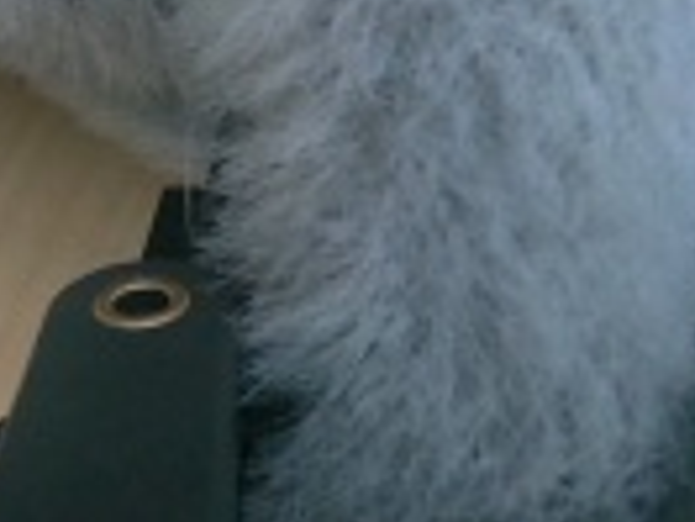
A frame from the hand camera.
Question: What's the camera's distance to point 350,18? (Unit: millimeters) Roughly is fine. Spell it out.
Answer: Seventy-six millimetres.

Question: I'd like the distance from the camera to the grey mitten near 492,44. (Unit: millimeters) Roughly is fine. Spell it out.
Answer: Seventy-five millimetres.

Question: i need the depth for point 65,477
(Unit: millimeters) Roughly is fine. Spell it out.
Answer: Sixty-two millimetres.

Question: how far between the grey mitten near 492,44 and point 134,419
(Unit: millimeters) Roughly is fine. Spell it out.
Answer: Thirty-three millimetres.

Question: Where along the depth axis is point 397,313, counting from the camera? (Unit: millimeters) Roughly is fine. Spell it out.
Answer: Seventy-seven millimetres.

Question: Find the distance between point 134,419 and the camera. (Unit: millimeters) Roughly is fine. Spell it out.
Answer: Sixty-seven millimetres.

Question: From where this photo was taken, how far away is point 429,471? (Unit: millimeters) Roughly is fine. Spell it out.
Answer: Seventy-seven millimetres.

